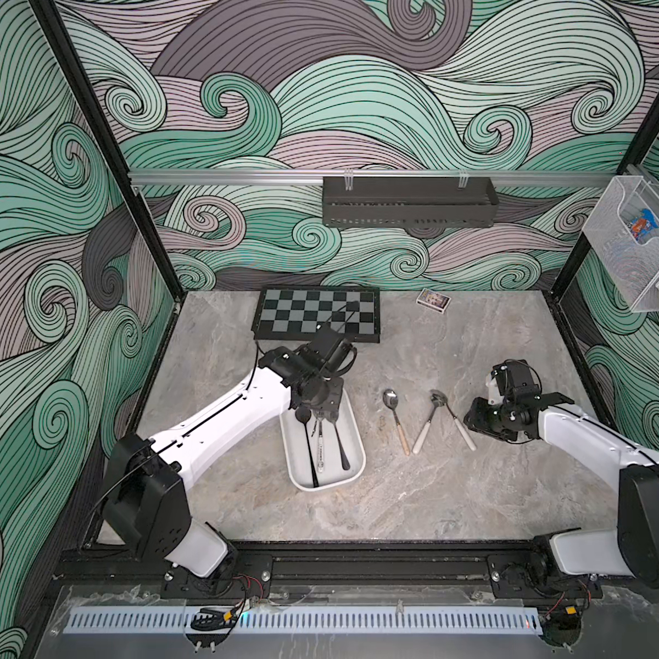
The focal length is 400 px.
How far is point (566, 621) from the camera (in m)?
0.712
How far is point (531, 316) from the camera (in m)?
1.191
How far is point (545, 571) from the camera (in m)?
0.656
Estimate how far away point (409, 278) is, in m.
1.247
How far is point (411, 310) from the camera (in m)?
1.209
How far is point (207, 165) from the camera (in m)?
0.973
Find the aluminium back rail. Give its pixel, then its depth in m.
(373, 174), 0.959 m
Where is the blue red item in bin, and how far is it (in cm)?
(641, 227), 84.8 cm
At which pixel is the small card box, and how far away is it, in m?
(438, 302), 1.199 m
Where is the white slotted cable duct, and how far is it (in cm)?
(332, 619), 71.2 cm
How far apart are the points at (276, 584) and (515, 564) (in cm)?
45.3
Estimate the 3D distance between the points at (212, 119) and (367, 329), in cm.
62.5
